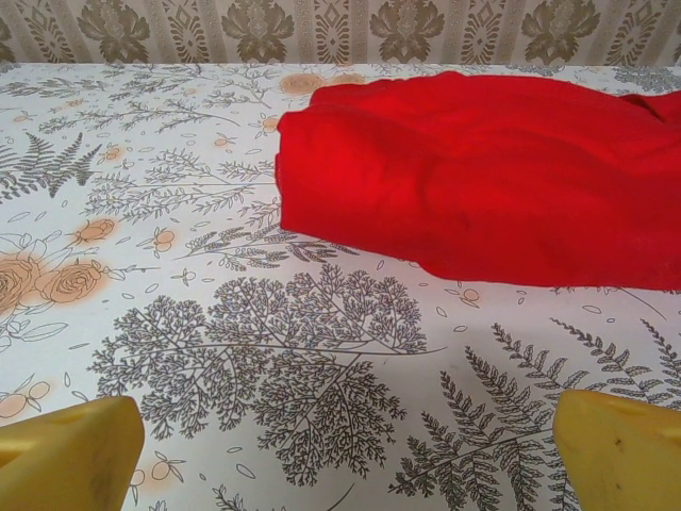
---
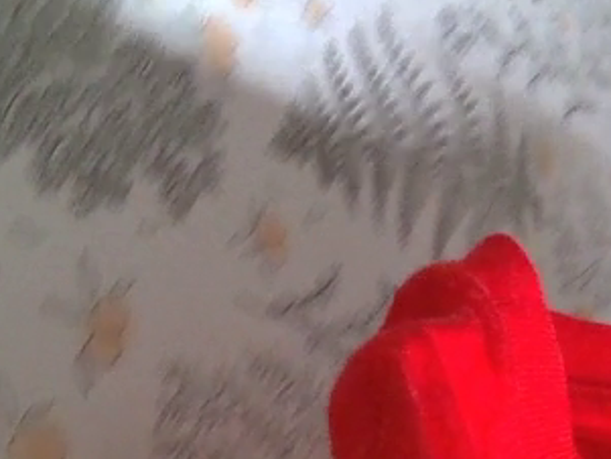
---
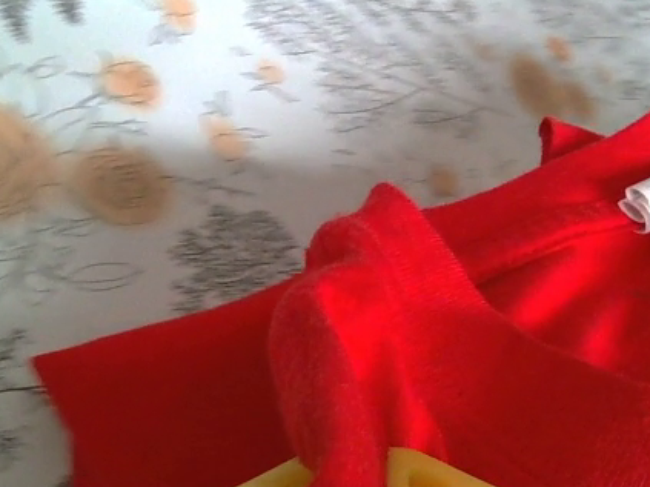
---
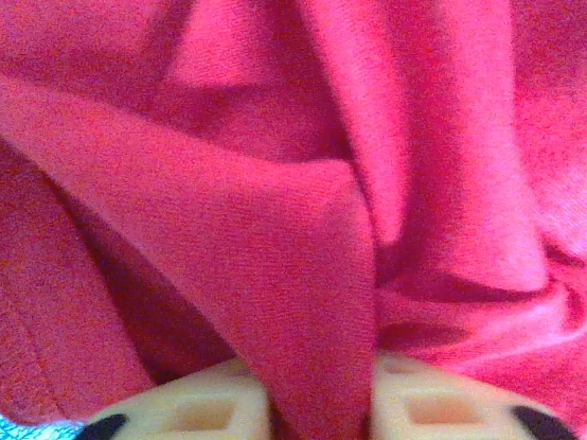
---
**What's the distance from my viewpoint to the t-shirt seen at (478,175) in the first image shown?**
approx. 19.6 centimetres

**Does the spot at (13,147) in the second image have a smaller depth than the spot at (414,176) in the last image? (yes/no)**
no

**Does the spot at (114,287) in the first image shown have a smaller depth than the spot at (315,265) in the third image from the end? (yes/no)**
yes

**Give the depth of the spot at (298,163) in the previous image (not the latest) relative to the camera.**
approx. 23.2 centimetres

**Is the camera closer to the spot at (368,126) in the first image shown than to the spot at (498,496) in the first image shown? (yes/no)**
no

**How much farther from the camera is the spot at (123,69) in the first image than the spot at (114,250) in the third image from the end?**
18.2 centimetres

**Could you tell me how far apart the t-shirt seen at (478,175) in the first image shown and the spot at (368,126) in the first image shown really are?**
approx. 5.9 centimetres

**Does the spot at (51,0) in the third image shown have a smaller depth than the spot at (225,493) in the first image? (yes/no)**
no

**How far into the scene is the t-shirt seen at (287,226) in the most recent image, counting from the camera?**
approx. 7.3 centimetres

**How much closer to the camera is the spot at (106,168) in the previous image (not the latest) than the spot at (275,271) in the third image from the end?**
5.1 centimetres

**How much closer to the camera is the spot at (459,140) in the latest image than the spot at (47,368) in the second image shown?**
11.7 centimetres

